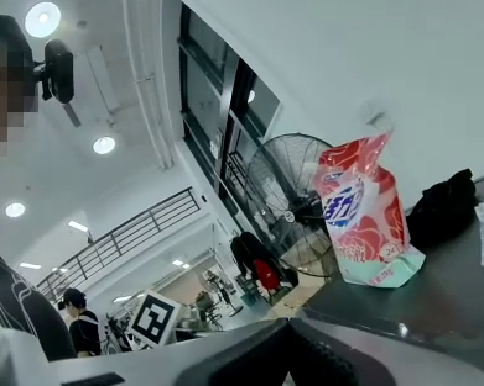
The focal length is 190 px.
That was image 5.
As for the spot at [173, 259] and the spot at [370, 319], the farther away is the spot at [173, 259].
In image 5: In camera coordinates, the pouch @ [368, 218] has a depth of 22 cm.
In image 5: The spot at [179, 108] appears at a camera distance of 454 cm.
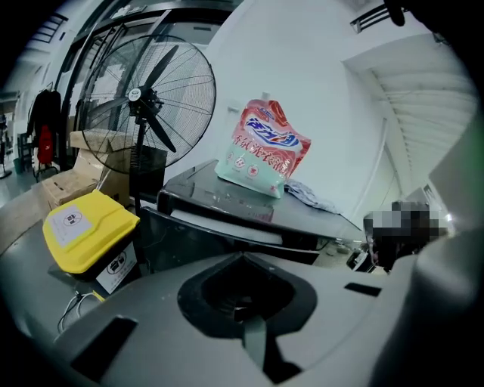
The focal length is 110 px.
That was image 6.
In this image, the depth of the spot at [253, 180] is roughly 24 cm.
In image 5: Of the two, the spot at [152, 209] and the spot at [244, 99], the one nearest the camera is the spot at [244, 99].
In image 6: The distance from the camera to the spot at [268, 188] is 25 cm.
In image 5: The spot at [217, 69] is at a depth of 269 cm.
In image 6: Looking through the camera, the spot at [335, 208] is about 36 cm away.
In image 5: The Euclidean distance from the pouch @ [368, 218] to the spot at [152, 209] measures 599 cm.
